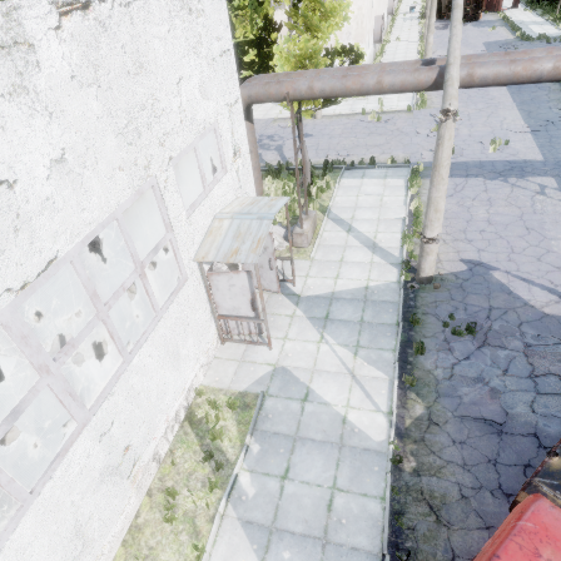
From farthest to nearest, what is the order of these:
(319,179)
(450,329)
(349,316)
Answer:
(319,179) → (349,316) → (450,329)

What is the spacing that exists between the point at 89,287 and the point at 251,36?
43.7 ft

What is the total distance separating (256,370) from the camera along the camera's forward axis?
10.4 meters

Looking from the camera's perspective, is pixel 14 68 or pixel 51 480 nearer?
pixel 14 68

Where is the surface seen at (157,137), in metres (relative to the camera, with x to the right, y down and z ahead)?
(-2.39, -2.69, 7.95)

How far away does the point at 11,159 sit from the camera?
4952 millimetres

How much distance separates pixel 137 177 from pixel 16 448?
716 centimetres

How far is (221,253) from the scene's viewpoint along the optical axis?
947cm

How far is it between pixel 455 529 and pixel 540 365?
4.70 m

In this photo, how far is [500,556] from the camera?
3368 mm

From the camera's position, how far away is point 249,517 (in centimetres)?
731

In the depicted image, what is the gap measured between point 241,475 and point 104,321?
4.28 meters

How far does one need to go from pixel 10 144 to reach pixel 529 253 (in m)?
13.9

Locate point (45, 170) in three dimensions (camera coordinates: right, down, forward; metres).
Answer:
(-3.16, -1.43, 5.44)

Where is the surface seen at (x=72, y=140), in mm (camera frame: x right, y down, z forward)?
(-3002, -1959, 5879)

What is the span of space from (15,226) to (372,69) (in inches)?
424

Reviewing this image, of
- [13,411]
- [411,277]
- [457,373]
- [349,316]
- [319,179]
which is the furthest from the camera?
[319,179]

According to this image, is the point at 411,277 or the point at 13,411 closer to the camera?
the point at 13,411

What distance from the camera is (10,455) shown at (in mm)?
8866

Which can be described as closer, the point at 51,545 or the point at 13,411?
the point at 13,411

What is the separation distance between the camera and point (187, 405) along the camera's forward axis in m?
9.53

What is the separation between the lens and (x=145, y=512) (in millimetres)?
7564

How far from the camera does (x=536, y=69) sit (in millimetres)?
10530
